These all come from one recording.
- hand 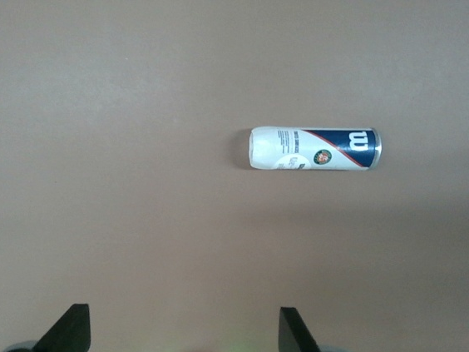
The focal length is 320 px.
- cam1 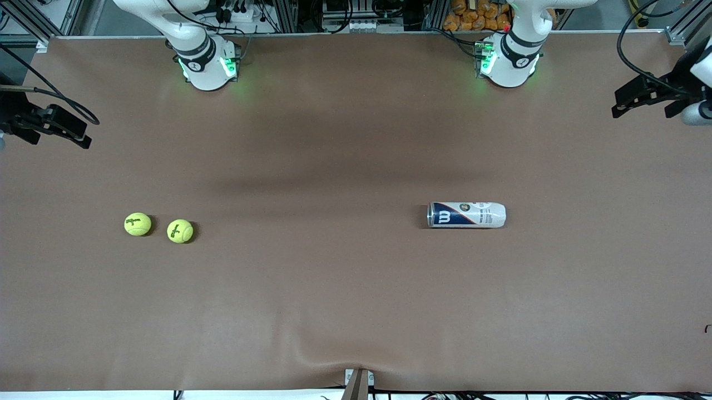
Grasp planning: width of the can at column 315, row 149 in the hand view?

Probably around 6.9 centimeters.

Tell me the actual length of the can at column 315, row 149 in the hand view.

Estimated 22.3 centimeters.

